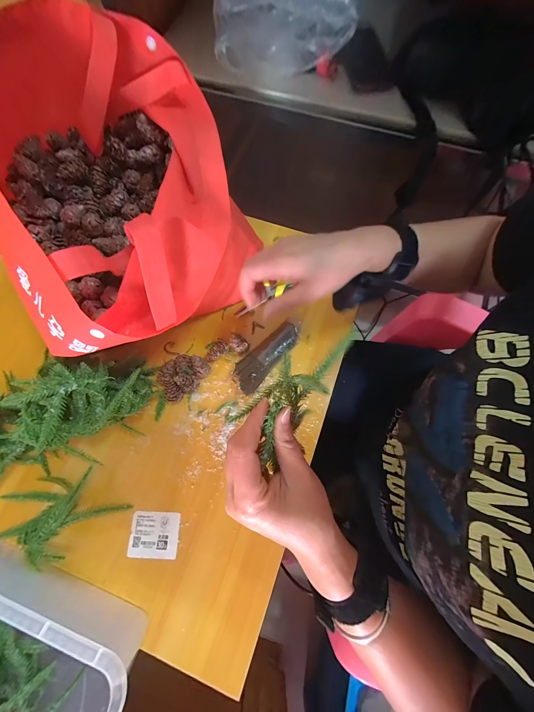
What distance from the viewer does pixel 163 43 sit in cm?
32.4

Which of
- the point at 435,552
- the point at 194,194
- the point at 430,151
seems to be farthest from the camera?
the point at 430,151

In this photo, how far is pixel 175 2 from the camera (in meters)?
0.539

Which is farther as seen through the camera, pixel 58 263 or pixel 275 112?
pixel 275 112

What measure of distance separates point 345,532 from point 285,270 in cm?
37.0

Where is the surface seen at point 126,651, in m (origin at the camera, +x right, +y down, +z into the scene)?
(-0.150, 0.316, 0.283)

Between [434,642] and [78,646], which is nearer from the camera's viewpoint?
[78,646]

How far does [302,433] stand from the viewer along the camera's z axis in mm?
354

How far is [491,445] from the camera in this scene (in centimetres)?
18.1

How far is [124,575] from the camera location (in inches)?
12.24

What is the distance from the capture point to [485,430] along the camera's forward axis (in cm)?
18.7

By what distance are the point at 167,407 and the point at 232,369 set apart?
0.103m

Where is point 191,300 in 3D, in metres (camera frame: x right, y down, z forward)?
(-0.087, -0.064, 0.306)

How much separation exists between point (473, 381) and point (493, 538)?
0.102 meters

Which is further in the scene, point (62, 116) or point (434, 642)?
point (62, 116)

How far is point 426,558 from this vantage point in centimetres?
18.7

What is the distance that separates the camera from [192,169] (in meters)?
0.305

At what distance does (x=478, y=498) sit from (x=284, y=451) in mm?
128

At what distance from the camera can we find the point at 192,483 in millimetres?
338

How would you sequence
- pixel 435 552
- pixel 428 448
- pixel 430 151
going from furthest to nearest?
pixel 430 151
pixel 428 448
pixel 435 552

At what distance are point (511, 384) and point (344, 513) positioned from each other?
0.985 ft

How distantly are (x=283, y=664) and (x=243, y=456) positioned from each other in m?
0.863

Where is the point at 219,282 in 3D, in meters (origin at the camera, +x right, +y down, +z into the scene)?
(-0.062, -0.095, 0.342)
